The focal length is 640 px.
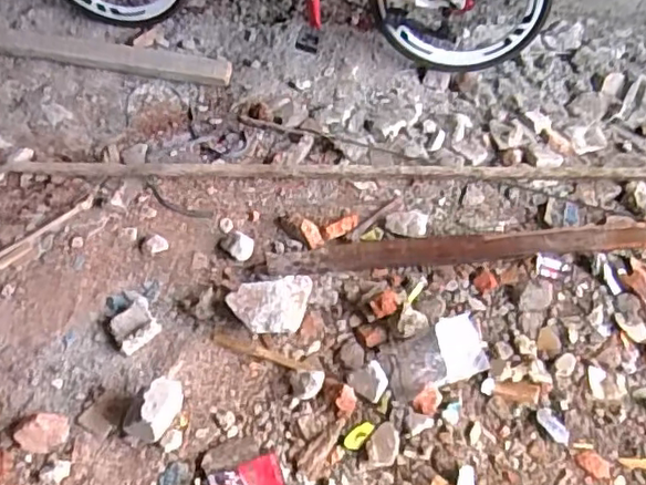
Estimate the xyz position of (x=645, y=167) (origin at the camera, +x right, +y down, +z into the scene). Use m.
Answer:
(0.844, -0.196, 1.633)

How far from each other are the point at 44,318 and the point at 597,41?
1781mm

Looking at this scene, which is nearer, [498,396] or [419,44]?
[498,396]

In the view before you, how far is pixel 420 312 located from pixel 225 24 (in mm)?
1241

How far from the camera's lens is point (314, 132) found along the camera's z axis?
1.73 meters

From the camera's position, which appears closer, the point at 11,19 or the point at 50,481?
the point at 50,481

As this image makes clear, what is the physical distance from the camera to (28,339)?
4.760ft

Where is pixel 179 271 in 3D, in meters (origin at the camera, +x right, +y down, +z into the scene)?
(-0.327, 0.063, 1.518)

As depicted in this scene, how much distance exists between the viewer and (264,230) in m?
1.58

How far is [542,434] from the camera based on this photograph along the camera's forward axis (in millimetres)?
1260

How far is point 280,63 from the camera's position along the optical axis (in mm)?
1942

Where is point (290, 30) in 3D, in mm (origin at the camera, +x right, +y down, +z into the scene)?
(-103, -676, 2003)

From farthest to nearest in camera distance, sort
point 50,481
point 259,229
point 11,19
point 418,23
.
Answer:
point 11,19 → point 418,23 → point 259,229 → point 50,481

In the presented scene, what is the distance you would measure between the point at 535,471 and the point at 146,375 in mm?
789

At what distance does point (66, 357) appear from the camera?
1409 mm

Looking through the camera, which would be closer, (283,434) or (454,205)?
(283,434)

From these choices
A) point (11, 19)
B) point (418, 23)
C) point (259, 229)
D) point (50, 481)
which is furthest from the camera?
point (11, 19)

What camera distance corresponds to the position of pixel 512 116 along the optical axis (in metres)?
1.82

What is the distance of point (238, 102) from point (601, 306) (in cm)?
111.2

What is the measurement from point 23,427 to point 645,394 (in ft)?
3.98

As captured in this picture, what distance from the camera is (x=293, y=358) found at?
4.549 ft

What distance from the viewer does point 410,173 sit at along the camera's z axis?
5.421 feet

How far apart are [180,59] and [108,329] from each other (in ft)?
2.91
